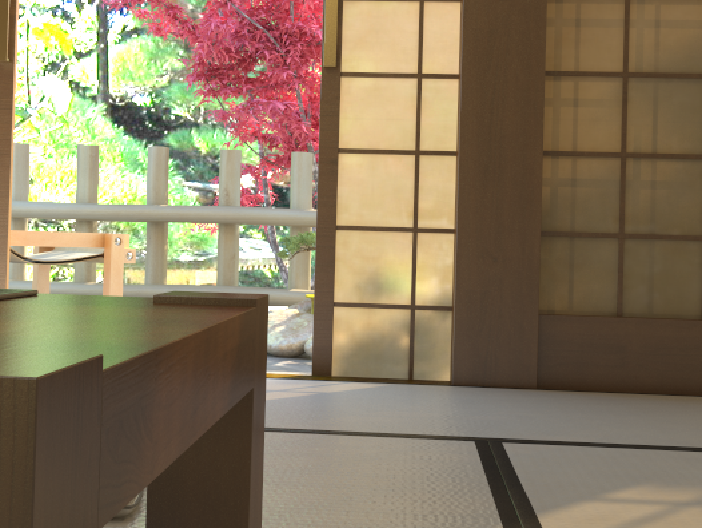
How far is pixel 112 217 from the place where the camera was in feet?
21.0

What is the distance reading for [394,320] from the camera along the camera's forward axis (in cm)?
385

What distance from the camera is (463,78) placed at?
363 centimetres

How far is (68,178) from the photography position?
976 cm

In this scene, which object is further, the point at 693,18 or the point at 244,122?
the point at 244,122

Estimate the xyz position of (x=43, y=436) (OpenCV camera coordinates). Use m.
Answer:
(-0.16, 0.09, 0.61)

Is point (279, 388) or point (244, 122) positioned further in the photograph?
point (244, 122)

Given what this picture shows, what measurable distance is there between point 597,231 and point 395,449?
1.49 m

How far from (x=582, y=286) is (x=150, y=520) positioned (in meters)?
2.45

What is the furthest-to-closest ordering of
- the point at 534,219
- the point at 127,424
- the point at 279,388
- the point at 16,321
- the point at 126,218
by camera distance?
the point at 126,218 > the point at 534,219 > the point at 279,388 > the point at 16,321 > the point at 127,424

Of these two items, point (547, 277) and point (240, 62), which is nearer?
point (547, 277)

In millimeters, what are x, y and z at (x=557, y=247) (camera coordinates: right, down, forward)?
(640, -51, 3713)

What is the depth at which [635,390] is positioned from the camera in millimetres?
3661

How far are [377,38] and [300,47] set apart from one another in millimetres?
2921

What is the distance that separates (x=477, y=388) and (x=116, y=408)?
2.87 m

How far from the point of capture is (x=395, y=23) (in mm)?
3834

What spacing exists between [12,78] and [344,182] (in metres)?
1.16

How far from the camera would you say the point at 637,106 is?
369 cm

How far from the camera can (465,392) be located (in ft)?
11.4

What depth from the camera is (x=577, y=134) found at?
12.2 ft

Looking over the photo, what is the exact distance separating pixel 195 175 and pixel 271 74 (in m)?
3.02

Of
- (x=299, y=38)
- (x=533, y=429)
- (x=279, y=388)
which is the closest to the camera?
(x=533, y=429)

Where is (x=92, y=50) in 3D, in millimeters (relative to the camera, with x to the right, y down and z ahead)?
(-2167, -1792, 9784)
